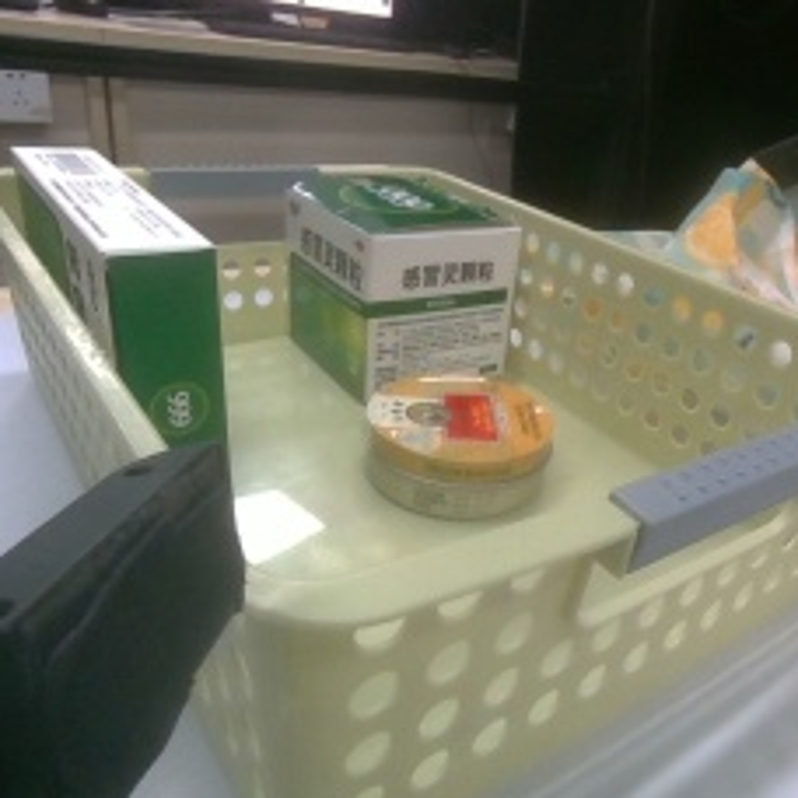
Determine the physical width of the round orange-lidded tin. -> About 6.3 cm across.
Which sits closer to the camera, the basket or the round orange-lidded tin, in this frame? -> That would be the basket.
